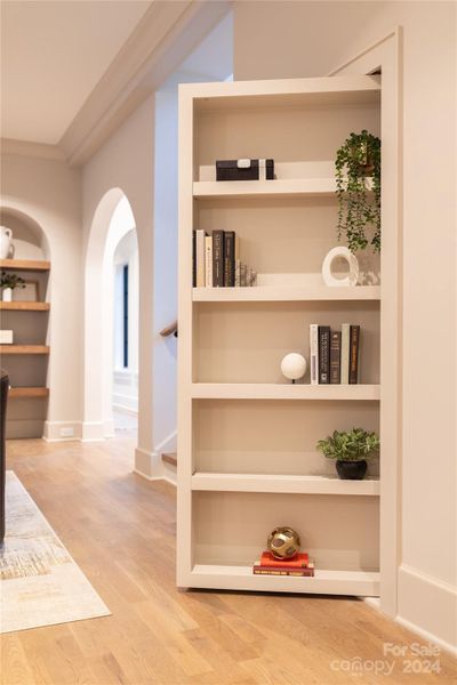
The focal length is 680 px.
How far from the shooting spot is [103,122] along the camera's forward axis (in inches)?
225

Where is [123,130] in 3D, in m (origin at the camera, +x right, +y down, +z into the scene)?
(-0.88, -1.78, 5.71)

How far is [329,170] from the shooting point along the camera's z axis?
2.72m

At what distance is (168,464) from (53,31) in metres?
2.99

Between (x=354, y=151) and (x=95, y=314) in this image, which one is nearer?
(x=354, y=151)

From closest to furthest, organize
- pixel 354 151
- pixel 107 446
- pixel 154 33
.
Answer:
1. pixel 354 151
2. pixel 154 33
3. pixel 107 446

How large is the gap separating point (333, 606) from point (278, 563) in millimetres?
260

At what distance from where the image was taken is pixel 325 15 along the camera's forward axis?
287cm

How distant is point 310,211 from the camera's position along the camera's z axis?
2758 millimetres

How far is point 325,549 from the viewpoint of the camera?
274 cm

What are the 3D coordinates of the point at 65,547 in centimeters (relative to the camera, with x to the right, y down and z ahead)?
(-78, 99, 328)

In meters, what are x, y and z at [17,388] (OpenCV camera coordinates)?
(-2.10, 0.46, 6.79)

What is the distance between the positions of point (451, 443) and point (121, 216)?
19.2 feet

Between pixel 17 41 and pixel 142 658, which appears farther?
pixel 17 41

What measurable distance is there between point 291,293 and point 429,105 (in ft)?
2.70

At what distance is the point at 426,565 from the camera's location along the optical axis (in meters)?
2.33

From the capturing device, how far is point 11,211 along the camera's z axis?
22.4ft

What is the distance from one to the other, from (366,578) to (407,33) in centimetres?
201

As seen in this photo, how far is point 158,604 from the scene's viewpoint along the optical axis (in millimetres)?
2555

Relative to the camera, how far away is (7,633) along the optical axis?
7.55 ft

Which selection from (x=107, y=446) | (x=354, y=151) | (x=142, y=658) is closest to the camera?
(x=142, y=658)

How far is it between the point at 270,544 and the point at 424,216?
1.38 metres
